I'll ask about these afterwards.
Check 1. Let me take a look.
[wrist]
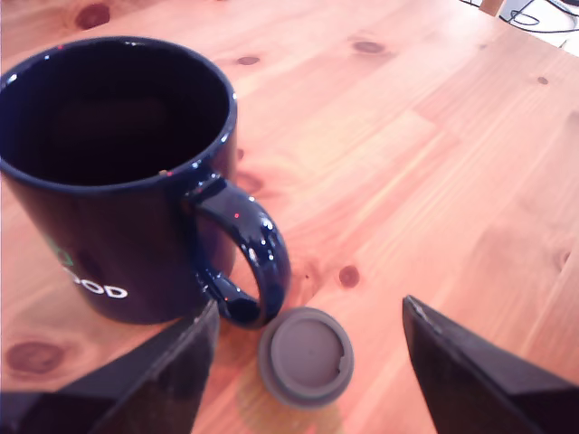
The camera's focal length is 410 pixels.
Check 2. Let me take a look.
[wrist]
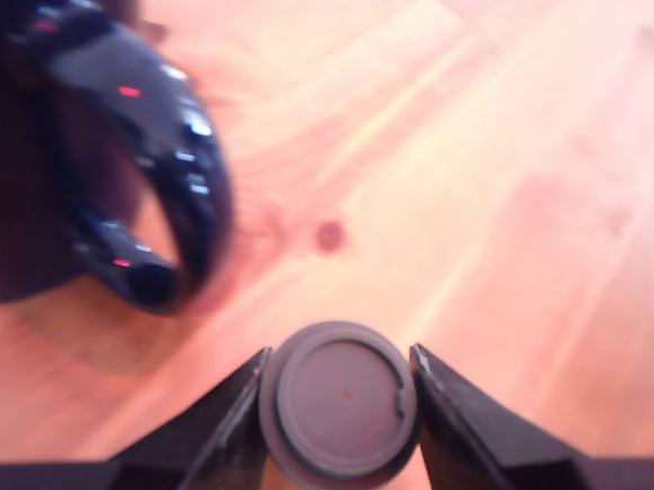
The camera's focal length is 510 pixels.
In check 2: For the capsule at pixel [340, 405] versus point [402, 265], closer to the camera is the capsule at pixel [340, 405].
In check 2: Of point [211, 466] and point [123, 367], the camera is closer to point [211, 466].
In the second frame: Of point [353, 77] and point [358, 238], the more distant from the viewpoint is point [353, 77].
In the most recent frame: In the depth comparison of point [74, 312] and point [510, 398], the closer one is point [74, 312].
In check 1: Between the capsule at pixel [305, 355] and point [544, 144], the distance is 26 centimetres.
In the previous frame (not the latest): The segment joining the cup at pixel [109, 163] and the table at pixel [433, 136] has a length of 22 centimetres.
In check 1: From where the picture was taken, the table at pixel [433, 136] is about 30 centimetres away.
